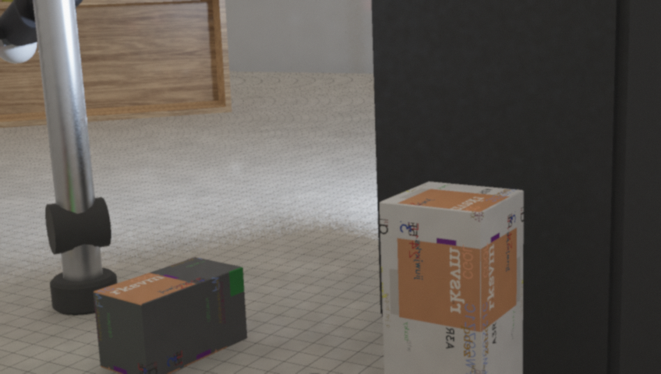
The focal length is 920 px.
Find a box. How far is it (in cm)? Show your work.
Pixel: (170, 317)
Endpoints: (98, 343), (244, 294)
Size in the image = √((244 − 98)² + (343 − 294)²) = 154 px
Actual size ≈ 14.5 cm
Depth = focal length × actual size / size in the image = 920 × 14.5 / 154 = 86.6 cm
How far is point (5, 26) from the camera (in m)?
1.19
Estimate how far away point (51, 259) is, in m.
1.23
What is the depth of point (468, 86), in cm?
78.4
